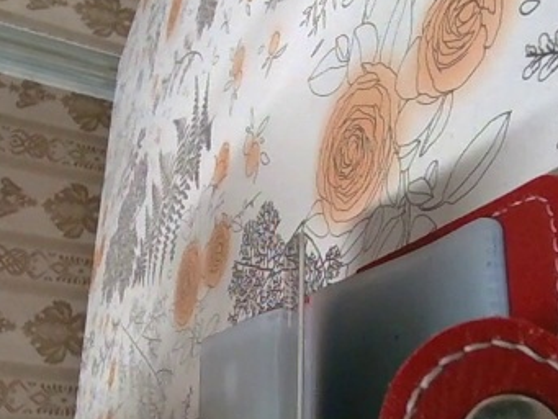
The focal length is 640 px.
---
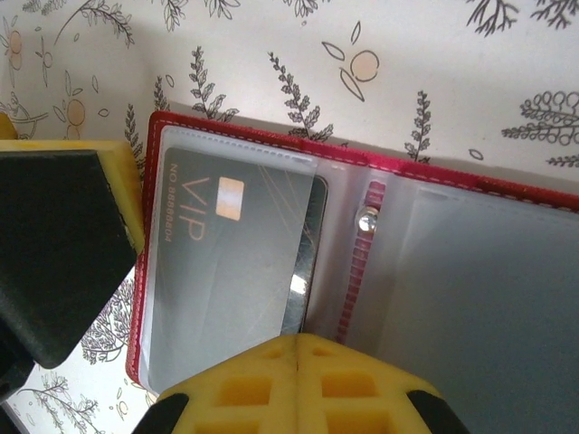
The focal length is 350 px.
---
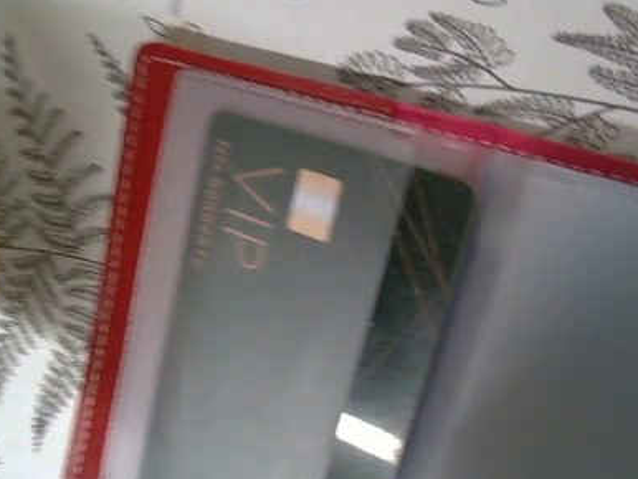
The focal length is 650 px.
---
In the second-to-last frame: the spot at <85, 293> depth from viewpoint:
0.096m.
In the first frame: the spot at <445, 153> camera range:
0.125m.
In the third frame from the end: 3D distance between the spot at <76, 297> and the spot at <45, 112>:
0.228m.
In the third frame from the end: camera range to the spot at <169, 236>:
0.338m.
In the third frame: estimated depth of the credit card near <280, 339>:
0.125m.
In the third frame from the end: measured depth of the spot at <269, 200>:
0.211m.
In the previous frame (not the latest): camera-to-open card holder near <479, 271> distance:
0.076m.
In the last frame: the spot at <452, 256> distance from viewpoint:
0.106m.
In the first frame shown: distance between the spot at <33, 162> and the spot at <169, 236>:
0.459m.
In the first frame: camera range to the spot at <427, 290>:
0.097m.
